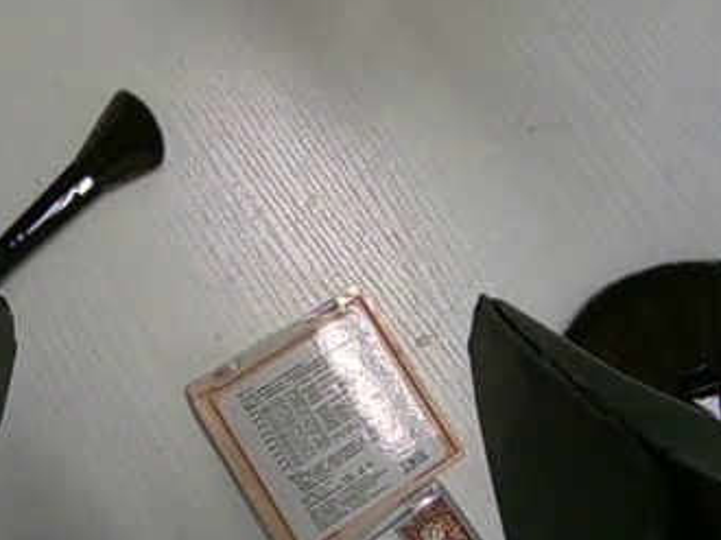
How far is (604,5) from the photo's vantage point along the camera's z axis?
34.5 centimetres

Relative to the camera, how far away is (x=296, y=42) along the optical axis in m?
0.323

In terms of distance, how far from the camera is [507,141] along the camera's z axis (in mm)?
330

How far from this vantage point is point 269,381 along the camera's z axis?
298mm

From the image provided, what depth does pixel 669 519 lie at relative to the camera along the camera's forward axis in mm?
81

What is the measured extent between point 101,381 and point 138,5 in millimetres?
142

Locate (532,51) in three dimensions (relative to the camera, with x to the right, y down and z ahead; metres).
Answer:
(0.066, -0.085, 0.337)

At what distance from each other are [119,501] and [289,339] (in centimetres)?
8.0

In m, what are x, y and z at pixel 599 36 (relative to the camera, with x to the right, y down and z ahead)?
(0.094, -0.092, 0.342)

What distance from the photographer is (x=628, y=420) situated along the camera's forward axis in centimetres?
9.6

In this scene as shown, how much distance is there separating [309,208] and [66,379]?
0.347ft

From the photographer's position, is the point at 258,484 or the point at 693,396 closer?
the point at 258,484

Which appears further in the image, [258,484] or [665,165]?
[665,165]

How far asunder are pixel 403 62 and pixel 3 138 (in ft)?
0.502

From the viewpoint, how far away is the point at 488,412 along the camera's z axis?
0.144m

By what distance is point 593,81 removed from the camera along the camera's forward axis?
33.9cm

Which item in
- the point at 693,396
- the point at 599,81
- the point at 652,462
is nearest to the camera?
the point at 652,462

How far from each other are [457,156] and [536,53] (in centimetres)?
5.4

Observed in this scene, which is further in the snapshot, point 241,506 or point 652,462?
point 241,506

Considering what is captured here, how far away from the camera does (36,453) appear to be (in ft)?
0.944

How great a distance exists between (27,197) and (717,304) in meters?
0.249

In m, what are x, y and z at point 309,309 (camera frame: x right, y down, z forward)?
(-0.019, 0.014, 0.305)

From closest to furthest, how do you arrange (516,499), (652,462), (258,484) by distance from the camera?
(652,462) < (516,499) < (258,484)
